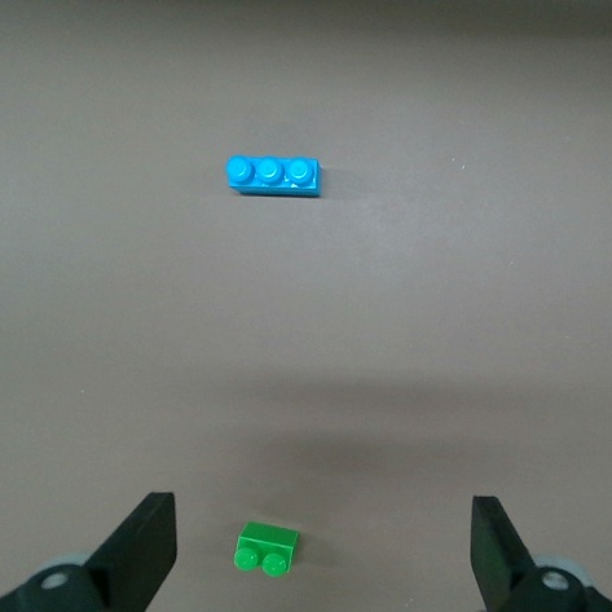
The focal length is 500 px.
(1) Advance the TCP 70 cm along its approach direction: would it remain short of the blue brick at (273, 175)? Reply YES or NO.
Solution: NO
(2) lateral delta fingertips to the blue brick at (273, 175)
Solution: Left: 7.6 cm
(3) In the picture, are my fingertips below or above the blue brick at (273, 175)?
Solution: Below
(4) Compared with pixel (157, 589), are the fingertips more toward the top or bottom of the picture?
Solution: Top
